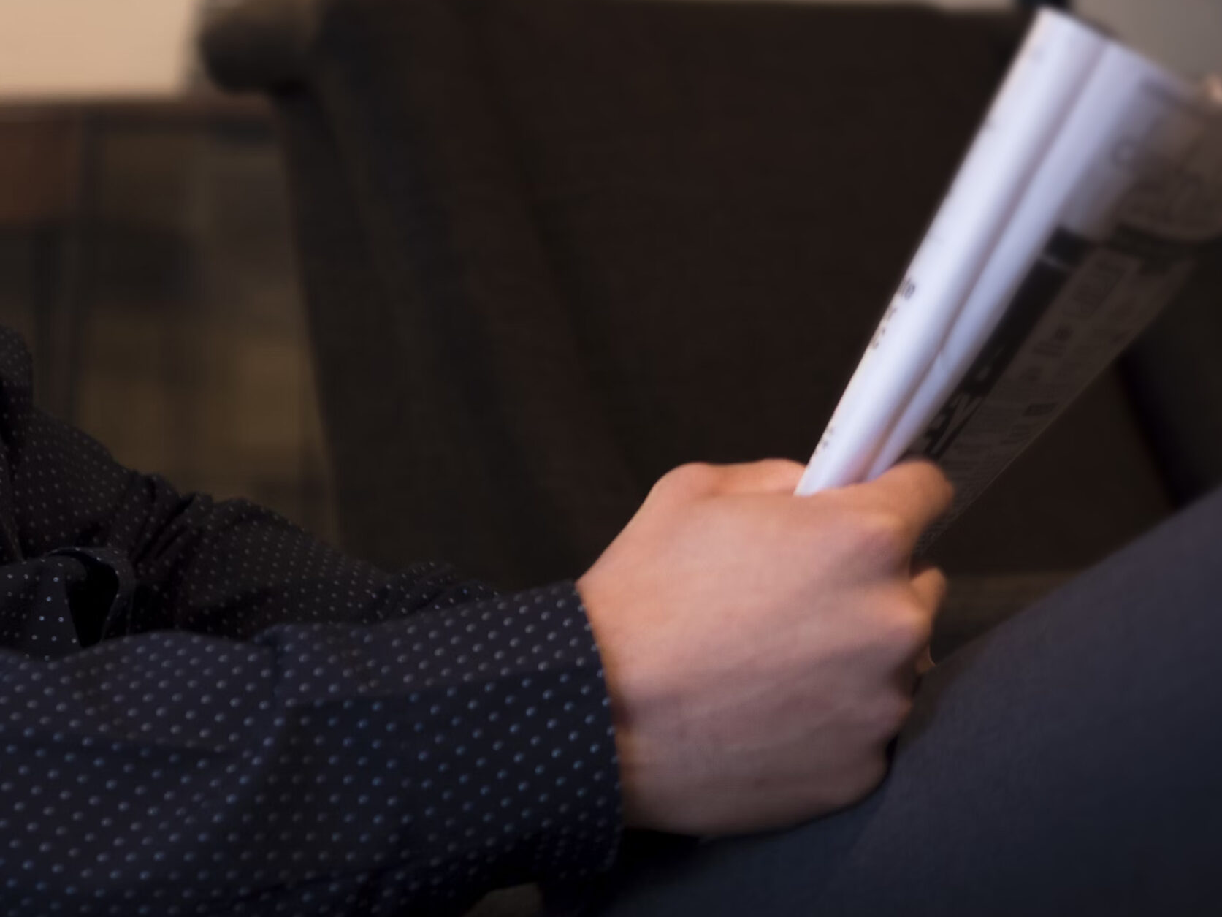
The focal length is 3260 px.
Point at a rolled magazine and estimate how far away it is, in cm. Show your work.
Pixel: (1053, 252)
Edges: (814, 491), (1214, 76)
Size in pixels = √((1214 - 814)² + (491 - 76)²) = 576 px
Real size ≈ 15.5 cm
Distance from the camera = focal length × real size / size in pixels = 3260 × 15.5 / 576 = 87.7 cm
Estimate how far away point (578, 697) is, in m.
0.893
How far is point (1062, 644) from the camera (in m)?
0.843
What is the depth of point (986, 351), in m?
0.892
